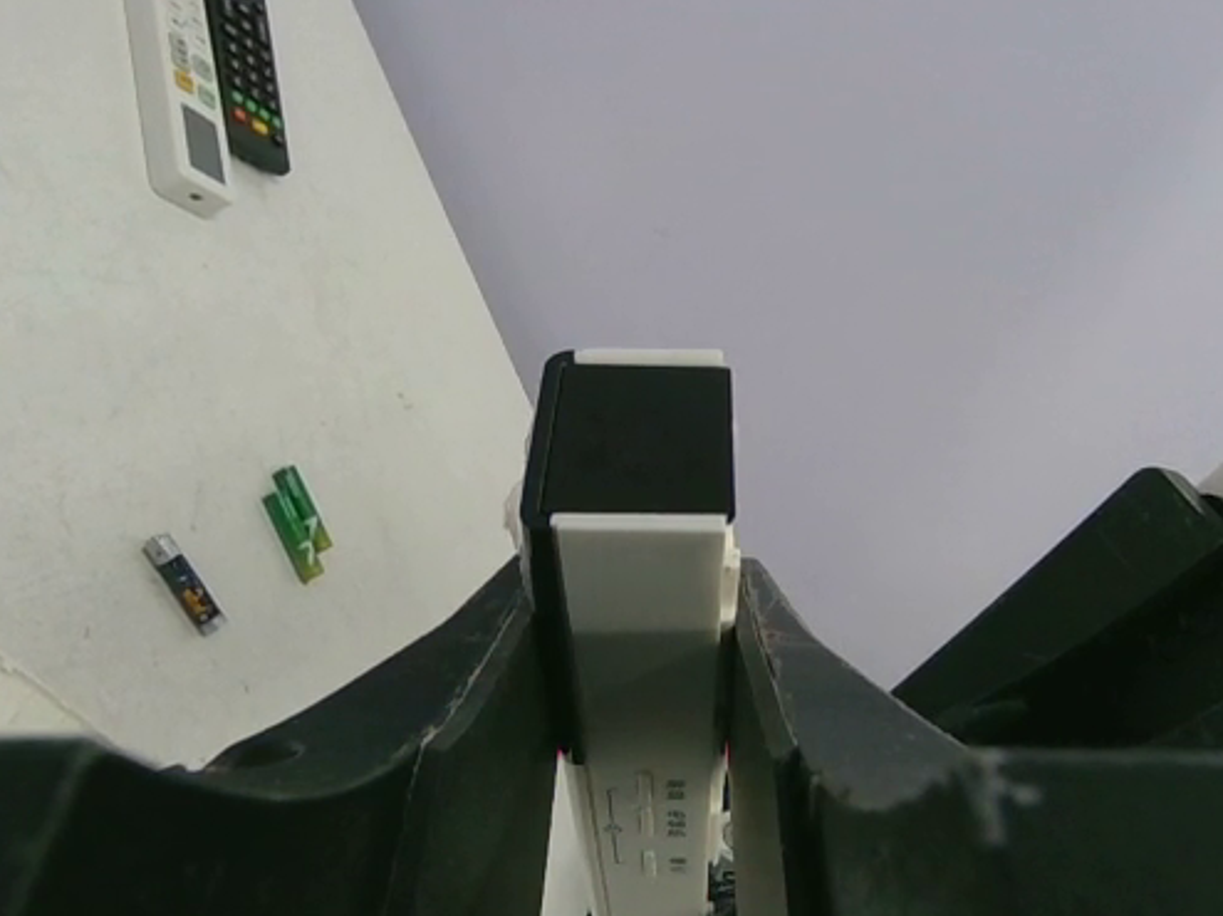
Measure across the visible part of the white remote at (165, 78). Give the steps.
Real size ≈ 3.8 cm
Opposite edges: (137, 83), (213, 72)
Apparent size = sqrt((213 - 137)^2 + (83 - 72)^2) = 77 px
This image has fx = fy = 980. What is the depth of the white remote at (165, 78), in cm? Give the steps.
Depth = focal length * real size / apparent size = 980 * 3.8 / 77 = 48.4 cm
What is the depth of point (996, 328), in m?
0.722
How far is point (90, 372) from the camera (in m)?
0.376
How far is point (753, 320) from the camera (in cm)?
75.3
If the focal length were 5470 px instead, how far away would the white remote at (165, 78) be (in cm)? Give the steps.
Depth = focal length * real size / apparent size = 5470 * 3.8 / 77 = 269.9 cm
